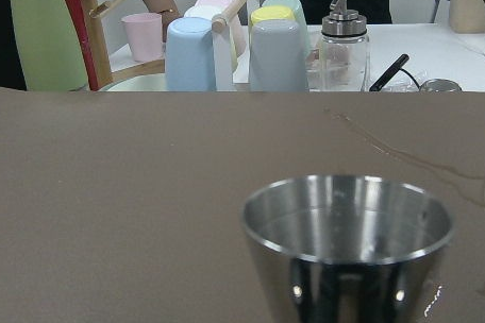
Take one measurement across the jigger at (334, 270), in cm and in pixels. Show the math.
True size ≈ 6.3 cm
Edges: (257, 270), (429, 270)
Apparent size = 429 − 257 = 172 px
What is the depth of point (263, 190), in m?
0.220
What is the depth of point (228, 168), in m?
0.386
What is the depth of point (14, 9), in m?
0.554
